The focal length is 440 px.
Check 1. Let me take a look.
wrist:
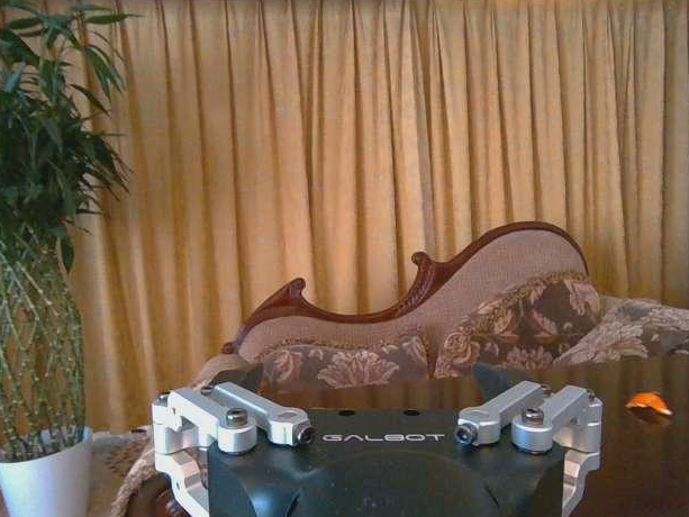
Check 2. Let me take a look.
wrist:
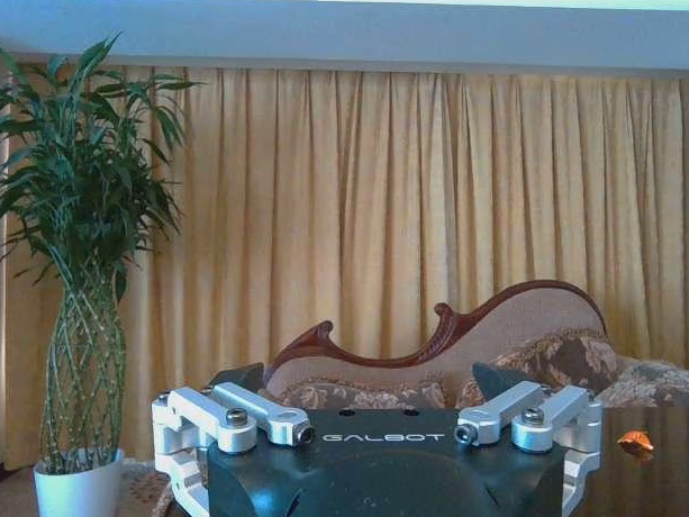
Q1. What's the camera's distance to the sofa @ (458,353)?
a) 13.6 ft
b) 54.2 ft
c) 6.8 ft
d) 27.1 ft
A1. c

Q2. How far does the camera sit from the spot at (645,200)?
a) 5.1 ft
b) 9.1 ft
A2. b

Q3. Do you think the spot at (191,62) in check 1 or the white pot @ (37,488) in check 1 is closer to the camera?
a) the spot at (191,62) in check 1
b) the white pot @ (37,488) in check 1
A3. b

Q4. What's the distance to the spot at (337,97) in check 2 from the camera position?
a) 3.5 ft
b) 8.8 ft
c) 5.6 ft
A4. b

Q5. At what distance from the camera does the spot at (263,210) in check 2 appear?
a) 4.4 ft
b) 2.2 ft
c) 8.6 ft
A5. c

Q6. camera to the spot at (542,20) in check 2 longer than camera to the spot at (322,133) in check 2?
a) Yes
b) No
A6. b

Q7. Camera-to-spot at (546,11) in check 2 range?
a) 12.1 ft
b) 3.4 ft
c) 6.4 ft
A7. c

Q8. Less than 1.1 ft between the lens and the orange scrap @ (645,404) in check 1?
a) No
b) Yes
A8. a

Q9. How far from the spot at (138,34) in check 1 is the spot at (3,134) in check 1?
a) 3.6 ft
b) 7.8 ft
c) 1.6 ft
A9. a

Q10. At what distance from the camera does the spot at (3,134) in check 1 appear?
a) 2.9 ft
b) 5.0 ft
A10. b

